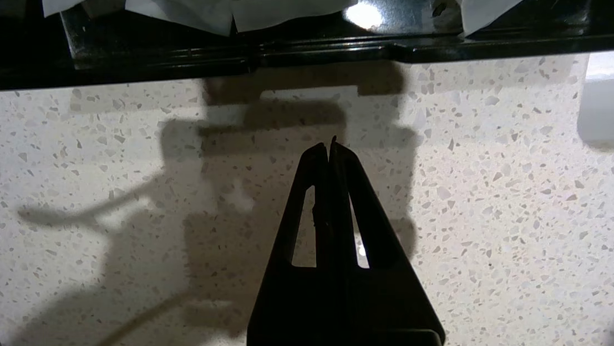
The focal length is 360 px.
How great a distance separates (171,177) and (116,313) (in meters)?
0.095

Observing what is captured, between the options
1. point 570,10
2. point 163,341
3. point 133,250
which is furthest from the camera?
point 163,341

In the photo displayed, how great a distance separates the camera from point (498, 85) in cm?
15.8

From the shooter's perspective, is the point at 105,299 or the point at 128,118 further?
the point at 105,299

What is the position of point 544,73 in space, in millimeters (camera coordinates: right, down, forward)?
(102, -43, 156)

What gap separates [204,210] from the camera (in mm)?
180

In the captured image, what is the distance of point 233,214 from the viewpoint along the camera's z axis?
181mm

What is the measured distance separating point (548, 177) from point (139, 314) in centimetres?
22.7

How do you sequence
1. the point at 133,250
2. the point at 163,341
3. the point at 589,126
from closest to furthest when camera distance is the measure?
1. the point at 589,126
2. the point at 133,250
3. the point at 163,341

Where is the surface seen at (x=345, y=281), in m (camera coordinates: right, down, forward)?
(0.008, 0.024, 0.080)

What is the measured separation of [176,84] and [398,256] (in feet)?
0.402

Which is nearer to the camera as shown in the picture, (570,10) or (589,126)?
(570,10)

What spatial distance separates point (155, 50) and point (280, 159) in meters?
0.070

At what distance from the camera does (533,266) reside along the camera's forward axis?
0.623 feet

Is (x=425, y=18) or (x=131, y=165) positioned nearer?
(x=425, y=18)

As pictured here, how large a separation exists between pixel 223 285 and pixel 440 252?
0.383 feet

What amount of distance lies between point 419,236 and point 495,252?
41mm

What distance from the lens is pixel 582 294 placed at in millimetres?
195

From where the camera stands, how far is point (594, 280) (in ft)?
0.629

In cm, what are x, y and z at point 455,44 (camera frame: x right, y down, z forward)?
(4.1, -3.6, 10.1)

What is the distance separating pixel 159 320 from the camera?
206mm

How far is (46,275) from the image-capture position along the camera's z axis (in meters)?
0.195

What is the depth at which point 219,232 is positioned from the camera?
0.605 ft
